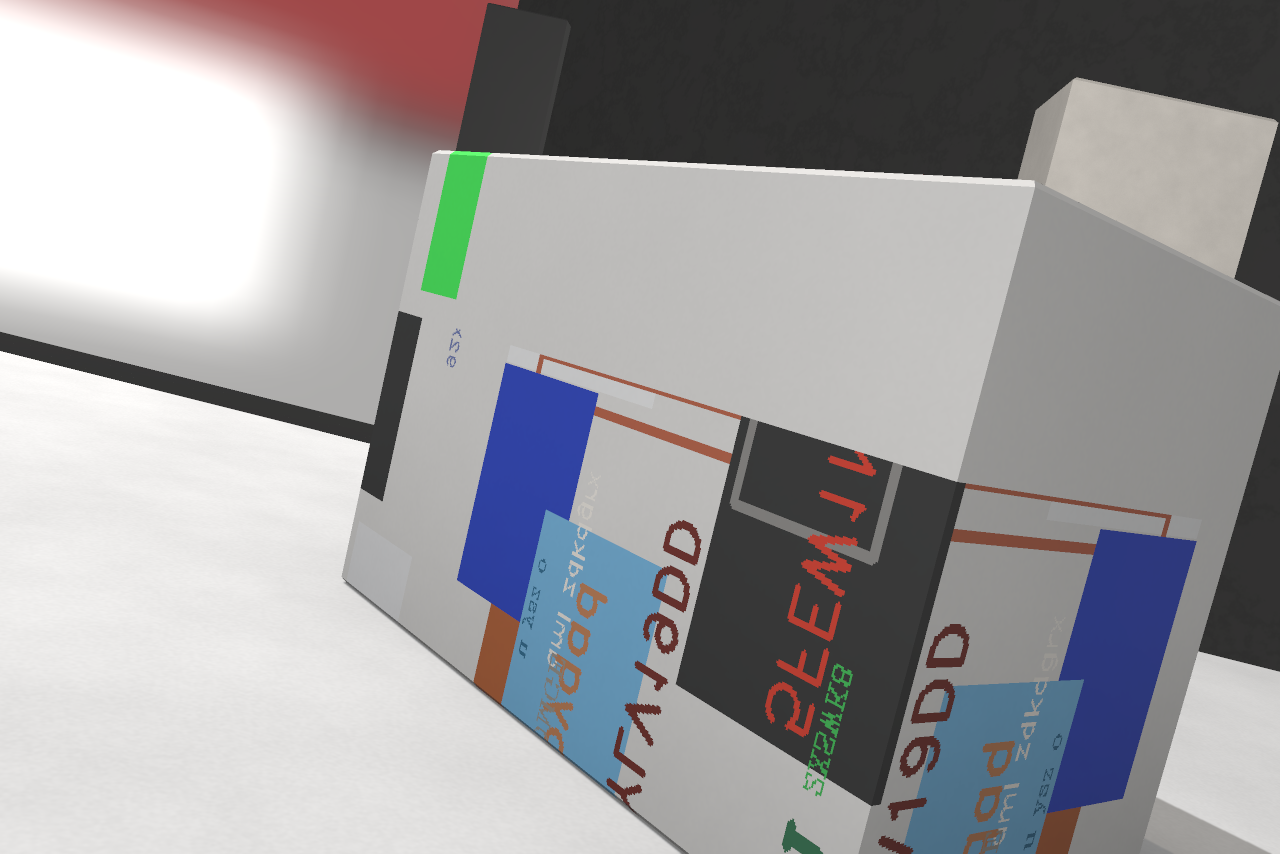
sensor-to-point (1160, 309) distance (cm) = 12.1
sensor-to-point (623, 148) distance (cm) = 438.7
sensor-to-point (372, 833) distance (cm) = 11.5
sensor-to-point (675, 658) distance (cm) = 13.1
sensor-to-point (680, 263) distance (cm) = 13.9
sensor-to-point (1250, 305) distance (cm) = 13.4
